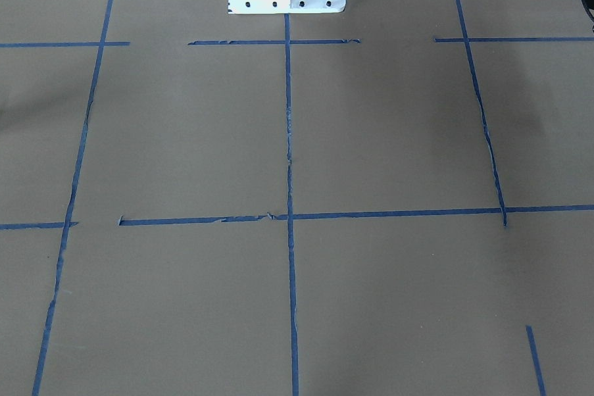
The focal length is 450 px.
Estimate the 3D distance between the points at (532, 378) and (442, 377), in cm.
14.7
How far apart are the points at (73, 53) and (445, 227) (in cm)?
84.2
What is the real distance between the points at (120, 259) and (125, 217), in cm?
7.5
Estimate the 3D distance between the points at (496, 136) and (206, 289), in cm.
63.3
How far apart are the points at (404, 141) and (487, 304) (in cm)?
33.7
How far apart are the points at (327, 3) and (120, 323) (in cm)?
76.5
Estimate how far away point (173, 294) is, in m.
0.77
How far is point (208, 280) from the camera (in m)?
0.78
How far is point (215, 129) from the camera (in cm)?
90.1
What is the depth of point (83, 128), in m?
0.89
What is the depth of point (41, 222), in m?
0.81
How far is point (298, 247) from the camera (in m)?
0.81
